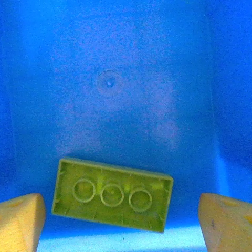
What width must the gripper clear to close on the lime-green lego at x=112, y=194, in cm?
3.2 cm
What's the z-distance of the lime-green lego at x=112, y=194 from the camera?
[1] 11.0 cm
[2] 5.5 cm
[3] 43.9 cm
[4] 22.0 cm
[1] 11.0 cm
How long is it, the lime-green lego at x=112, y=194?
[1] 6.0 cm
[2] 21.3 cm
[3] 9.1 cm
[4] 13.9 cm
[1] 6.0 cm
